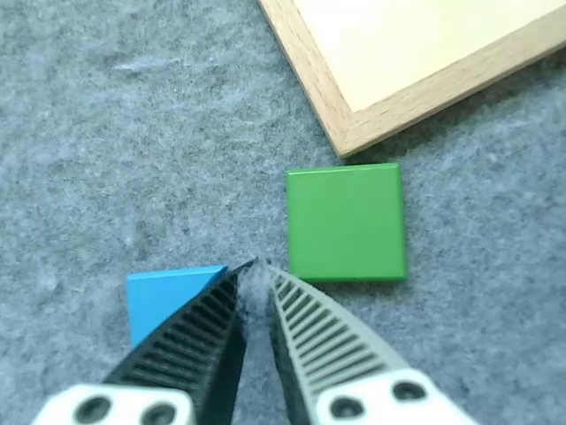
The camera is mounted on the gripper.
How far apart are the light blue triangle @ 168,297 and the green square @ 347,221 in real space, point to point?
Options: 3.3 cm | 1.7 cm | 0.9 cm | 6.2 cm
6.2 cm
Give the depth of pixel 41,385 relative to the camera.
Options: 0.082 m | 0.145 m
0.145 m
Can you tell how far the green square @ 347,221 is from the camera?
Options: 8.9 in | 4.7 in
4.7 in
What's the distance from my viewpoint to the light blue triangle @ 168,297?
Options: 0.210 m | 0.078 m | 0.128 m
0.128 m
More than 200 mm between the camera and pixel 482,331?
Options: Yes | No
No
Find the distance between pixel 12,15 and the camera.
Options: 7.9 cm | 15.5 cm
15.5 cm
